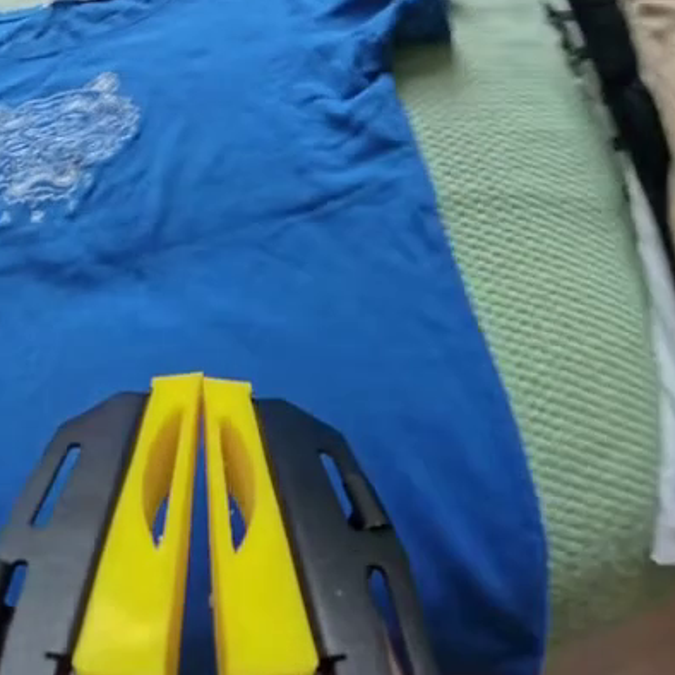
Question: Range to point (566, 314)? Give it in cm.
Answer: 23.5 cm

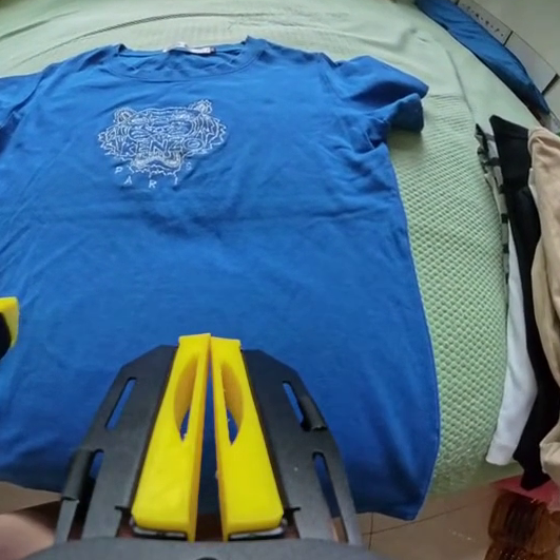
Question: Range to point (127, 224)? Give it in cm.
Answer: 20.5 cm

